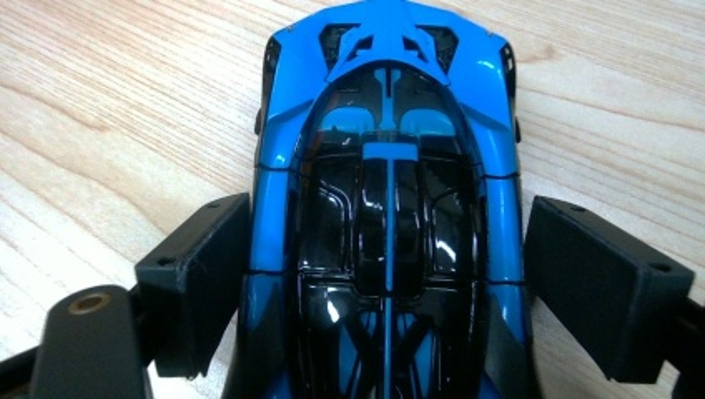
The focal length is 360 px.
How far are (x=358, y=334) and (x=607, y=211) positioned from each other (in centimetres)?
8.8

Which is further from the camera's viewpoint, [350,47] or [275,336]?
[350,47]

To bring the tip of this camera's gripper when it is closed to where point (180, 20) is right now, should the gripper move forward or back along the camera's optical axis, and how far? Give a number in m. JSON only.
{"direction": "forward", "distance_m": 0.018}

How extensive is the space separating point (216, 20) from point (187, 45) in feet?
0.047

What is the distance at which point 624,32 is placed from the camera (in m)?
0.125

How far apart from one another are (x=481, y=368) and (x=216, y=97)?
0.109m

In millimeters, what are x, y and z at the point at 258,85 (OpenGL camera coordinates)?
(-31, 38, -121)

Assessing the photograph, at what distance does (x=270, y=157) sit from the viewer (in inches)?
3.16

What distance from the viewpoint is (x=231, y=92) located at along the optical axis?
0.397ft

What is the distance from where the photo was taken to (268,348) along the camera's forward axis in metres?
0.065

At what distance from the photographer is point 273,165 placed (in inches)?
3.10

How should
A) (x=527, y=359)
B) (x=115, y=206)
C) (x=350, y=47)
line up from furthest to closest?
1. (x=115, y=206)
2. (x=350, y=47)
3. (x=527, y=359)

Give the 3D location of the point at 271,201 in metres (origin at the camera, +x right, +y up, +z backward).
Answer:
(-0.017, -0.001, -0.076)

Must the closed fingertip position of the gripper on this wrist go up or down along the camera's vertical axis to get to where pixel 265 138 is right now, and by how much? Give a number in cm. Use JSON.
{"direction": "up", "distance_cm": 2.0}

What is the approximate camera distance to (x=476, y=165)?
7.8cm

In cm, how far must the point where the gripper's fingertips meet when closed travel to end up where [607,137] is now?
7.7

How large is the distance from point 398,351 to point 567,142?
90 mm

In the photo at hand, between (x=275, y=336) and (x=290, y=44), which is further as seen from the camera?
(x=290, y=44)

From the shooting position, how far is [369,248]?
0.068 meters

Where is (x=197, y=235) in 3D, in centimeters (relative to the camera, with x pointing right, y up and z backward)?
(-2.9, -0.7, -6.7)

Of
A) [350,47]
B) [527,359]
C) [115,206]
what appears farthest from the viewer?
[115,206]

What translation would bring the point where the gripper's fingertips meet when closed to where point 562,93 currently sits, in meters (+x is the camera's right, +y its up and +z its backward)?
(0.061, 0.041, -0.006)

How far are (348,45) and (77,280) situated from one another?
101mm

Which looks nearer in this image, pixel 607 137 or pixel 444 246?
pixel 444 246

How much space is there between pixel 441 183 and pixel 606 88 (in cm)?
8.6

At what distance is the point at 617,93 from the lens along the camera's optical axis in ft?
0.386

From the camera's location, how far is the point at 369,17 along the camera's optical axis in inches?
3.59
